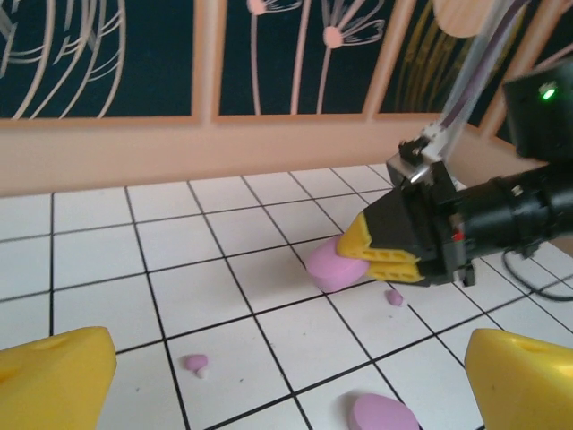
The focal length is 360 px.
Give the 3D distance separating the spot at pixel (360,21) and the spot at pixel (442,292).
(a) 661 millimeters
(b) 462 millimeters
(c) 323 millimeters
(b)
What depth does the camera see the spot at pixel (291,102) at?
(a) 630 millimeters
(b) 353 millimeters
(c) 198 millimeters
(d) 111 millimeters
(a)
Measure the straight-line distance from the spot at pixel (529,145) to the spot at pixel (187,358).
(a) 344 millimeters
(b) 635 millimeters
(a)
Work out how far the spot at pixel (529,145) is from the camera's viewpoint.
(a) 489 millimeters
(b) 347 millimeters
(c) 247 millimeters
(c)
